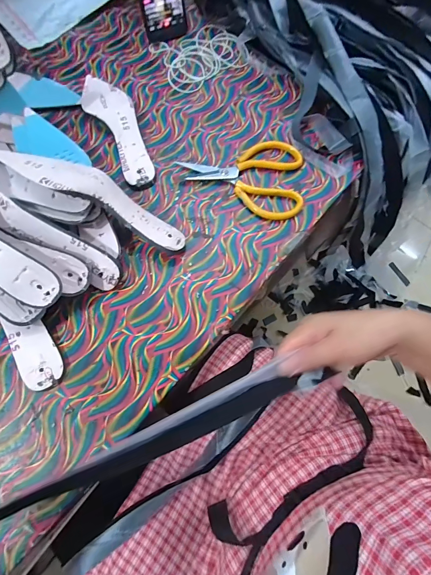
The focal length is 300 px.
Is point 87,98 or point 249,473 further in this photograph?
point 87,98

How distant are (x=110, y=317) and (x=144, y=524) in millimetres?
277

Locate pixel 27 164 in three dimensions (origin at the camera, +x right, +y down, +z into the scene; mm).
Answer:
(-222, -146, 357)

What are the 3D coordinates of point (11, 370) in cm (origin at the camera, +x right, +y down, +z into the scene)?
(-24.1, 9.8, 35.5)

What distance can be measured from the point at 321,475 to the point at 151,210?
1.287ft

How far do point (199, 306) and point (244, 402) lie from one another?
0.147 metres

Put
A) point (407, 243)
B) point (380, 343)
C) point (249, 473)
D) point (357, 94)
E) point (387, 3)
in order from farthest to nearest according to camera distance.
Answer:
point (407, 243) → point (387, 3) → point (357, 94) → point (249, 473) → point (380, 343)

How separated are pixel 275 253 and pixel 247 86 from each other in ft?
1.042

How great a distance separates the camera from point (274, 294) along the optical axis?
1.101 meters

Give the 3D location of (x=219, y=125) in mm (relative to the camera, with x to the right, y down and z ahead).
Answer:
(7, -264, 491)

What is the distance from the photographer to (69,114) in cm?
49.0

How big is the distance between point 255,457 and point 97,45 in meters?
0.726

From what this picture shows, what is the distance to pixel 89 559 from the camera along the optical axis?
387mm

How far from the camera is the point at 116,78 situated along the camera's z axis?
0.521 metres

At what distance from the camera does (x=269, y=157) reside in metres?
0.472

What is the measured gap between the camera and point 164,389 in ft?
1.157

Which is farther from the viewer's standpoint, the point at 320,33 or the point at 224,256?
the point at 320,33

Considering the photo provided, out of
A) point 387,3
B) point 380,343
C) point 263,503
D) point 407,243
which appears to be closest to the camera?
point 380,343

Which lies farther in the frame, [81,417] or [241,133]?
[241,133]

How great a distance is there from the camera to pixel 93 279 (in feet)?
1.234

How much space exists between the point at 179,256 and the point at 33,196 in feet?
0.619

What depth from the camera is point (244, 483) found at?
36.9 cm

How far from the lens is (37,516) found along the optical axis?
0.308 m
